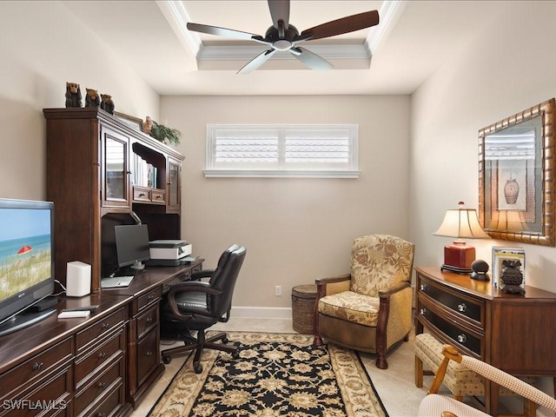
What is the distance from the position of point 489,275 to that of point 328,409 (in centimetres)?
150

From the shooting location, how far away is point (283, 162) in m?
3.93

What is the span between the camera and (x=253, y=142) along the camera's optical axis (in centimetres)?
396

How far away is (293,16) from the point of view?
2740 mm

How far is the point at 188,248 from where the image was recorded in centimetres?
341

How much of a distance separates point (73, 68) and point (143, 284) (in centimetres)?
173

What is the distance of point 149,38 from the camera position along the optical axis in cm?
269

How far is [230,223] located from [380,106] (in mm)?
2380

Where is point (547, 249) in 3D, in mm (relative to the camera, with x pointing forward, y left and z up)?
(1864, -1615, -247)

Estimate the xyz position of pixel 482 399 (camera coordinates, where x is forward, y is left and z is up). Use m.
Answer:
(2.18, -1.43, -1.34)

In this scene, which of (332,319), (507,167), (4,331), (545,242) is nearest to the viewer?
(4,331)

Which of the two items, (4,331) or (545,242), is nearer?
(4,331)

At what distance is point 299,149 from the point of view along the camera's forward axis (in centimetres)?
393

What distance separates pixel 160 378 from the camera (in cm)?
248

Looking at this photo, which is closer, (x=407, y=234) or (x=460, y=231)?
(x=460, y=231)

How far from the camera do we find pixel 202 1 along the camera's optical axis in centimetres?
253

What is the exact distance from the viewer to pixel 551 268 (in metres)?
1.84

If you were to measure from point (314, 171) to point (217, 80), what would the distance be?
1523mm

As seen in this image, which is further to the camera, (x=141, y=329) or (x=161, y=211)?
(x=161, y=211)

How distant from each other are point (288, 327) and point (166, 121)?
293 cm

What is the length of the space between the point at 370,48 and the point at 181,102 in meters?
2.34

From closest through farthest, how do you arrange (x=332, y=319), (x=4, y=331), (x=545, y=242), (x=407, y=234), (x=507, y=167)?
(x=4, y=331)
(x=545, y=242)
(x=507, y=167)
(x=332, y=319)
(x=407, y=234)

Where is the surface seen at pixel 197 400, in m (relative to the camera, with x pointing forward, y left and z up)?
(2.21, 0.57, -1.36)
